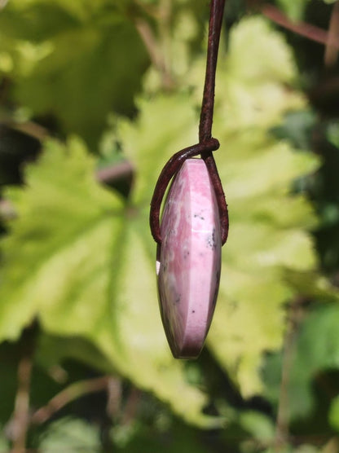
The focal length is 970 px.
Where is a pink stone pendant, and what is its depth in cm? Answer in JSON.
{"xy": [189, 260], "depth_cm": 14.3}
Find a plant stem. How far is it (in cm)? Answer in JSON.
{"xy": [286, 372], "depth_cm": 25.9}
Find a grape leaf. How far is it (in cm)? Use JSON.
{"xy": [245, 191], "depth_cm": 23.2}
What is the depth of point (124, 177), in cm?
27.2
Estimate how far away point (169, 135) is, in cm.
24.1
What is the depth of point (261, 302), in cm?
22.7
